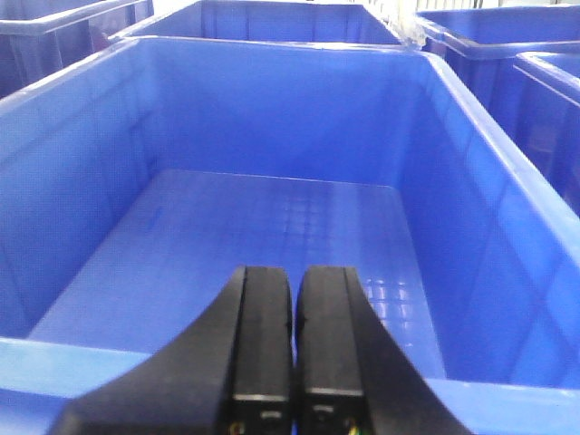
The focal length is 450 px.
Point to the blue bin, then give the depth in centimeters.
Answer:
(480, 146), 28.6 centimeters

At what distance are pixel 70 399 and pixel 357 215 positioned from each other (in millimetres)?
362

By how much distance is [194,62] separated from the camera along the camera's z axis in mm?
480

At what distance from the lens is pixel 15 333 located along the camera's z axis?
0.315 m

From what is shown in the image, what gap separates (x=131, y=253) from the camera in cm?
40.6

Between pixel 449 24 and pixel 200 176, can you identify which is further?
pixel 449 24

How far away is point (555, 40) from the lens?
87.5 cm

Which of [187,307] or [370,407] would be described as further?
[187,307]

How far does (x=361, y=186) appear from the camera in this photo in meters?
0.523

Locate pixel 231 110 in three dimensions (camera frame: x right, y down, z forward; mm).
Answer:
(-55, -98, 502)

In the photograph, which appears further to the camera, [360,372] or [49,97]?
[49,97]

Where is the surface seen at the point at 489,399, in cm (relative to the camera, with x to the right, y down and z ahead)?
(6.2, 6.0, 13.4)

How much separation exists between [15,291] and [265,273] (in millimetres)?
266

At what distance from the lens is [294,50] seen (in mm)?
468

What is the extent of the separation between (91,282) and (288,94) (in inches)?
10.71

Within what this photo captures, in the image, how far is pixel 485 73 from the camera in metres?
0.551

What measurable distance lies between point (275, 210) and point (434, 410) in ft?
1.350

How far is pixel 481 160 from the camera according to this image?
0.925 feet
